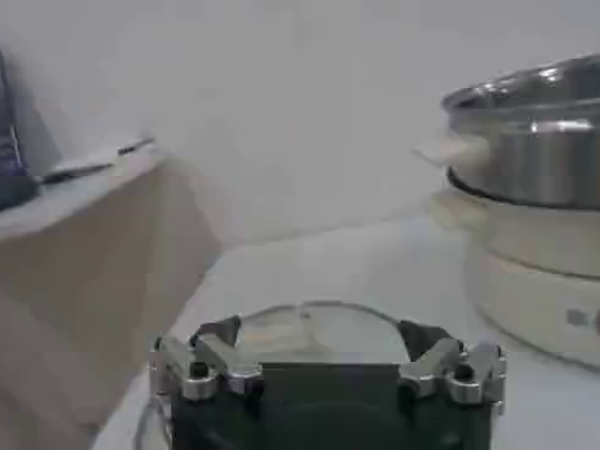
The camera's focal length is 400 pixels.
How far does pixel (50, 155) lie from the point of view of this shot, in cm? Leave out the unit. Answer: 77.3
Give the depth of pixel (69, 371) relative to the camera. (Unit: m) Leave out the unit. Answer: 0.975
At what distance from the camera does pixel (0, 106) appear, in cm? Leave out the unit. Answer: 69.2
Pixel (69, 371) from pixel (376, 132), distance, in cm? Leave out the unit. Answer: 91.0
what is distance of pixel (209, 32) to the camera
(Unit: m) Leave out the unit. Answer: 0.659
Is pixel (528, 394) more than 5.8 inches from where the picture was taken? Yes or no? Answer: Yes
